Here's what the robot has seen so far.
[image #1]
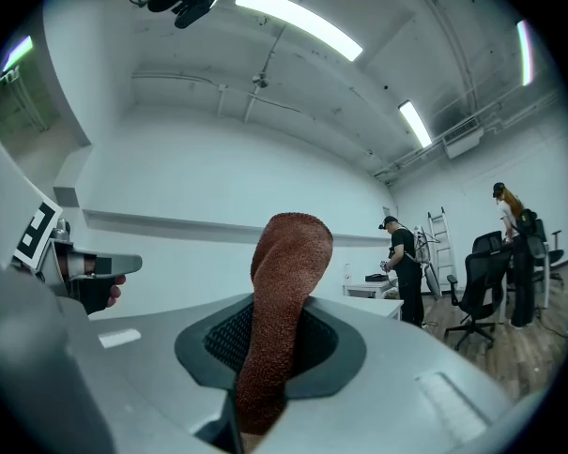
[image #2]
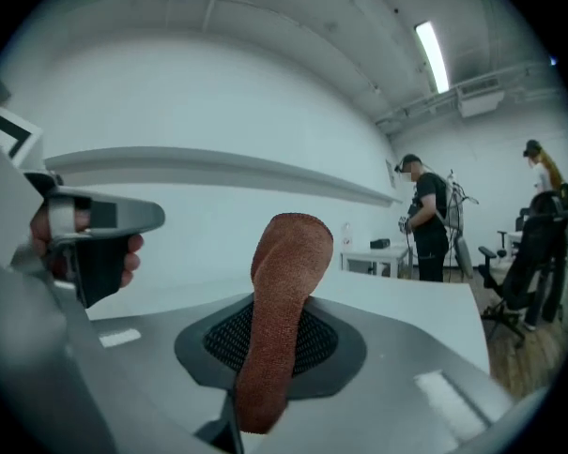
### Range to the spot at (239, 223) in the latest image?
3 feet

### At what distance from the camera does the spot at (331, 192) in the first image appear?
7 feet

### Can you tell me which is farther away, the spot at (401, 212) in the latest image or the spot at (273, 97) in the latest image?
the spot at (401, 212) in the latest image

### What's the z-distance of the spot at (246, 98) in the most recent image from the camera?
3 feet

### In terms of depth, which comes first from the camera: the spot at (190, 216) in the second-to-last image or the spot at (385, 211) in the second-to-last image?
the spot at (190, 216) in the second-to-last image

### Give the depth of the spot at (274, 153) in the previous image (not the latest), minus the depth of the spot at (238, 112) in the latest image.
3 feet

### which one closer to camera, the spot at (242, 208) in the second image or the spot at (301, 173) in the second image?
the spot at (242, 208) in the second image

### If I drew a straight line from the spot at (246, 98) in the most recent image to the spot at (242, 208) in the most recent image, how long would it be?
3 feet

